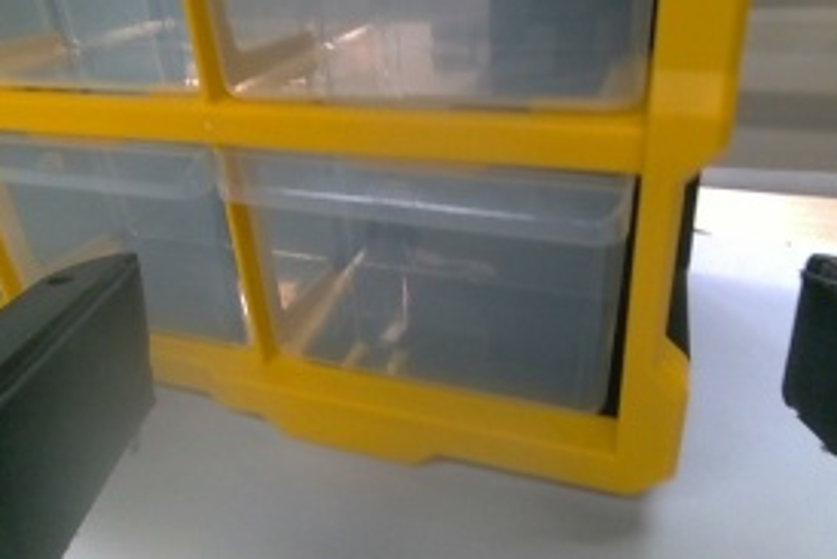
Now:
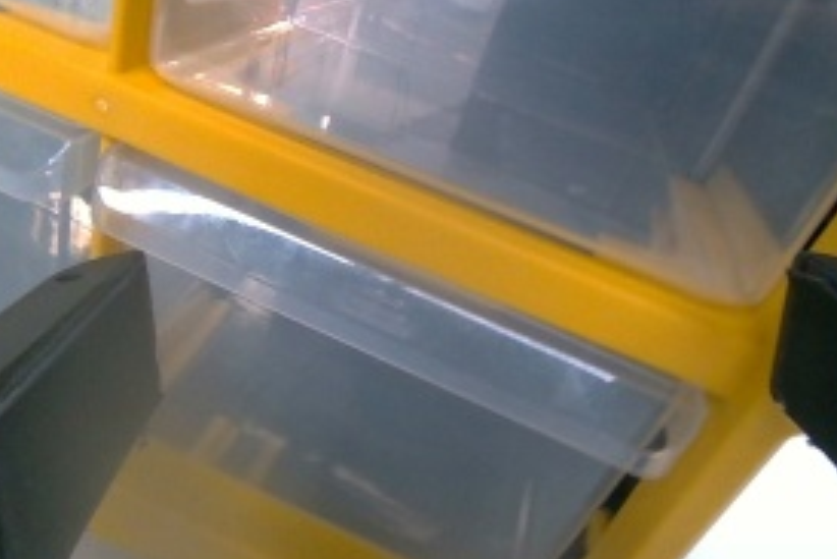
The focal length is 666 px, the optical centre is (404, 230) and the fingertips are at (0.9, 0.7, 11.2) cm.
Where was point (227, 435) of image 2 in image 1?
[363, 350]
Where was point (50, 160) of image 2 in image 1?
[189, 171]
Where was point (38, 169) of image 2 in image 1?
[186, 179]
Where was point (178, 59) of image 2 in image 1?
[244, 84]
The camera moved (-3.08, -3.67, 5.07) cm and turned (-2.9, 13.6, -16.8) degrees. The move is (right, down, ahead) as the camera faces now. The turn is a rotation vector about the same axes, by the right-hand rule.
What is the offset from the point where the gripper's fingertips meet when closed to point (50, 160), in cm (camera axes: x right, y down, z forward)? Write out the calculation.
Match in image 1: (189, 171)
Lens distortion: small
Without the rotation = (189, 171) rotated by (2.9, -13.6, 16.8) degrees = (32, 37)
Disparity in y = 37 − 160 = -123 px
Pixels from centre = 37 − 230 = -193 px
Depth = (focal length × move down − pixels from centre × move ahead) / disparity = (666 × (-3.67) − (-193) × 5.07) / (-123) = (-2444.22 − (-978.51)) / (-123) = -1465.71 / (-123) = 11.9 cm
Right of the camera = (x − centre x) × depth / focal length = (50 − 404) × 11.9 / 666 = -6.3 cm
Down from the camera = (y − centre y) × depth / focal length = (160 − 230) × 11.9 / 666 = -1.3 cm
Offset = (right, down, depth) − fingertips = (-6.3, -1.3, 11.9) − (0.9, 0.7, 11.2) = (-7.2, -2.0, 0.7) cm
Is that point where the fingertips would close? no
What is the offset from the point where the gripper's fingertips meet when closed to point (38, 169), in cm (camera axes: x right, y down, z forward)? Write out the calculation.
Match in image 1: (186, 179)
Lens distortion: small
Without the rotation = (186, 179) rotated by (2.9, -13.6, 16.8) degrees = (26, 44)
Disparity in y = 44 − 169 = -125 px
Pixels from centre = 44 − 230 = -186 px
Depth = (focal length × move down − pixels from centre × move ahead) / disparity = (666 × (-3.67) − (-186) × 5.07) / (-125) = (-2444.22 − (-943.02)) / (-125) = -1501.2 / (-125) = 12.0 cm
Right of the camera = (x − centre x) × depth / focal length = (38 − 404) × 12.0 / 666 = -6.6 cm
Down from the camera = (y − centre y) × depth / focal length = (169 − 230) × 12.0 / 666 = -1.1 cm
Offset = (right, down, depth) − fingertips = (-6.6, -1.1, 12.0) − (0.9, 0.7, 11.2) = (-7.5, -1.8, 0.8) cm
Is that point where the fingertips would close? no
